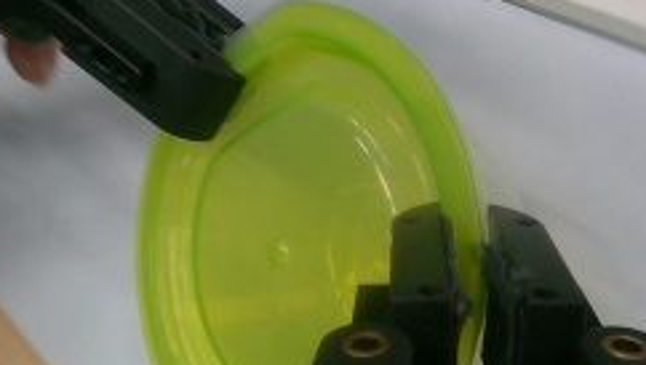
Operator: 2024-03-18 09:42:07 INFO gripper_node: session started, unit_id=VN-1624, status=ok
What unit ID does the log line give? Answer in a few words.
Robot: VN-1624
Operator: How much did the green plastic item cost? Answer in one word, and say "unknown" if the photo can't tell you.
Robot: Unknown
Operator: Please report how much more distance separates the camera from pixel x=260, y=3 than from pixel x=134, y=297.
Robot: 0.078 m
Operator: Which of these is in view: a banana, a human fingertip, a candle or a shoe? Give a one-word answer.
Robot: Fingertip
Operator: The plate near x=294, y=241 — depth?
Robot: 0.160 m
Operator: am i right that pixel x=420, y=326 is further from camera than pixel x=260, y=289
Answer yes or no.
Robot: no
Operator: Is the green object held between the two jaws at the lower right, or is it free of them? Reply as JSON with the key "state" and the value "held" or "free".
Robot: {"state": "held"}
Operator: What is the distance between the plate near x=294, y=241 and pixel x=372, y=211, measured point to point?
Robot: 0.026 m
